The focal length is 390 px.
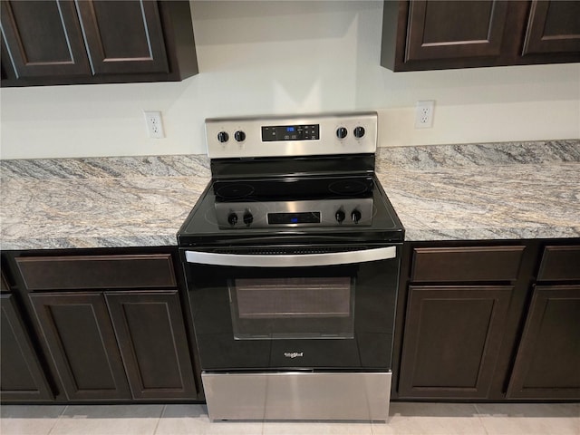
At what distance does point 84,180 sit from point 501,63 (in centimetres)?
174

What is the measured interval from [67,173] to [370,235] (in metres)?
1.41

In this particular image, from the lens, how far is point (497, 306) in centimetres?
135

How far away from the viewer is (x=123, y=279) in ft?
4.41

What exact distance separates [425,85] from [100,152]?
146 cm

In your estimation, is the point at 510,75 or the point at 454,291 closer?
the point at 454,291

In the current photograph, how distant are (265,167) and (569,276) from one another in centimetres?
117

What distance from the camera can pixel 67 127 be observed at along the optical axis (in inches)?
68.4

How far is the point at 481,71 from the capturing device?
158 cm

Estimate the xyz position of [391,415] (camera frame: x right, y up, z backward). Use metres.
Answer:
(0.43, -0.84, -1.65)

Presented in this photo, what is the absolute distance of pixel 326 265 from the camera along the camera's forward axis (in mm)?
1265

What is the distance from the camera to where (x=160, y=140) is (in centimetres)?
175

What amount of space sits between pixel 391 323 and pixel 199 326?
690 millimetres

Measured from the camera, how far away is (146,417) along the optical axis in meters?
1.69

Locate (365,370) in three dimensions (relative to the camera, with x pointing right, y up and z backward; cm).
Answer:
(29, -58, -149)

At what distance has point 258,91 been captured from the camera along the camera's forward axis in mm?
1652

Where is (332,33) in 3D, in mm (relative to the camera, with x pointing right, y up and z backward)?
(167, 732, -1547)

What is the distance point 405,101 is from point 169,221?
1.08 meters

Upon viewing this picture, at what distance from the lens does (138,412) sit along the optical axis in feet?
5.60

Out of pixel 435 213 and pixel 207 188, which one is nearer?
pixel 435 213

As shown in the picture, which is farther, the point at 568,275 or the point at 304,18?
the point at 304,18
